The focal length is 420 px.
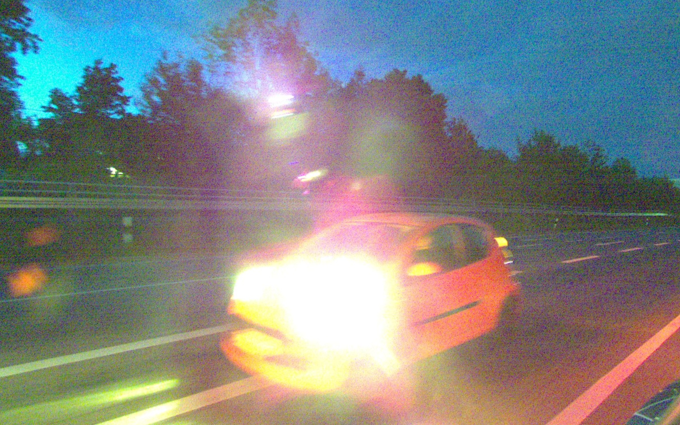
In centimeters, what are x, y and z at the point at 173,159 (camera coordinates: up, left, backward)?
(225, 734, -1803)

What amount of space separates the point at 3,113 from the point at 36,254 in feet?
79.5

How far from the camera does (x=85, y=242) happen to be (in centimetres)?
1161

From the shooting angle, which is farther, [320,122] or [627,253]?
[320,122]

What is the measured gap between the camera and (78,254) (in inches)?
428

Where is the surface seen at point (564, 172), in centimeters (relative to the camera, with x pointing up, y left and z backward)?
(429, -2445, -4821)

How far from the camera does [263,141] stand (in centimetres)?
2308

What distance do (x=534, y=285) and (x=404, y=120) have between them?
2285 centimetres

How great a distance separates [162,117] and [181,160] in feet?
6.25

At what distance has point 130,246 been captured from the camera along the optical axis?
1197 centimetres

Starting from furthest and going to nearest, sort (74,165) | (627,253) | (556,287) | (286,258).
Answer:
(627,253), (74,165), (556,287), (286,258)

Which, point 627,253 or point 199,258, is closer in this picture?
point 199,258

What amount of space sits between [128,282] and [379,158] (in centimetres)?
1995

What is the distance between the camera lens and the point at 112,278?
8.63 meters

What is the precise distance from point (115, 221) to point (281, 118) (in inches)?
477

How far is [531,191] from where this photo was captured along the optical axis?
41292mm

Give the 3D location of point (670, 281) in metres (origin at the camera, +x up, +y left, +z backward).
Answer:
(-1.49, -7.39, -10.09)

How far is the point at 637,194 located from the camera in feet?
219

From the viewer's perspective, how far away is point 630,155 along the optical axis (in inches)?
2815

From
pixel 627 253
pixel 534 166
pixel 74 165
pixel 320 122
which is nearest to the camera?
pixel 74 165

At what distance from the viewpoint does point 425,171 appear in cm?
2962

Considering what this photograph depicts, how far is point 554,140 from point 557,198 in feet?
23.9

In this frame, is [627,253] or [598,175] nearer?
[627,253]
